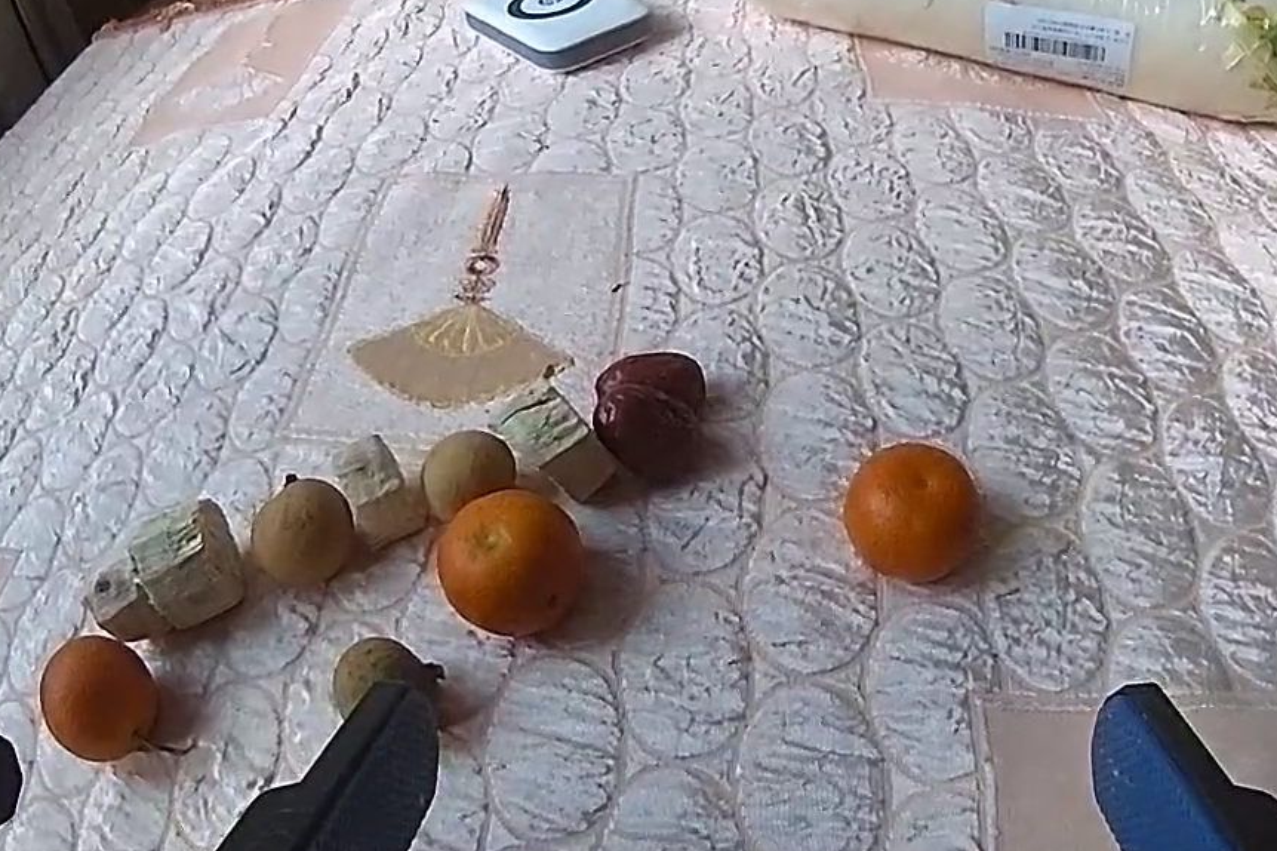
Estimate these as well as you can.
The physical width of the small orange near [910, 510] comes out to 3.1 cm.
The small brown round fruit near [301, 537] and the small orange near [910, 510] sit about 14.9 cm from each other.
